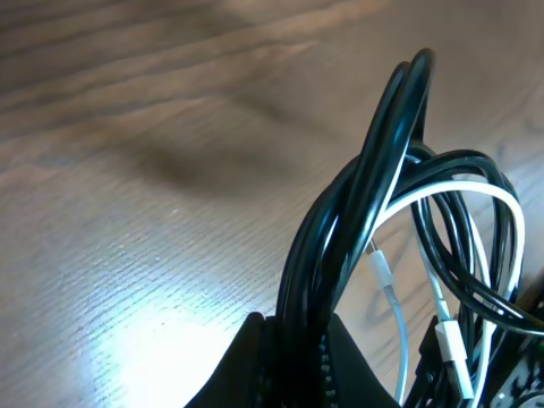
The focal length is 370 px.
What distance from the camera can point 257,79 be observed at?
264 millimetres

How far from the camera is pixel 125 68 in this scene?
0.741 feet

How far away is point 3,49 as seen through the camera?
200 mm

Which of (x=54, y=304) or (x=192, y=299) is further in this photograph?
(x=192, y=299)

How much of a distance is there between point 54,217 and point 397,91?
0.200 m

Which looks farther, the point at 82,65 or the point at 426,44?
the point at 426,44

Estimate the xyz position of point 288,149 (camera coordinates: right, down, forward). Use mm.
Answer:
(13, -41, 278)

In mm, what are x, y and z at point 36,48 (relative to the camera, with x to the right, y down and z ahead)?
(-127, -84, 206)

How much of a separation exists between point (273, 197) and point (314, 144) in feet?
0.179

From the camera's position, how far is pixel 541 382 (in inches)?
15.39

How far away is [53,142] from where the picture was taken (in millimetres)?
211

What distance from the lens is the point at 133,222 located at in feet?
0.757

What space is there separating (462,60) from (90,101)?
1.135 feet

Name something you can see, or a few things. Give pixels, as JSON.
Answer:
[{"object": "white cord", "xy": [519, 232]}, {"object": "black strands", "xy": [384, 170]}]

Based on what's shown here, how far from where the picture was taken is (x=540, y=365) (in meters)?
0.392

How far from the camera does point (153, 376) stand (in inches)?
9.41

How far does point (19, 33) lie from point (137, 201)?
107 millimetres

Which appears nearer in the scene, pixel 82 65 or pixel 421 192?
pixel 421 192
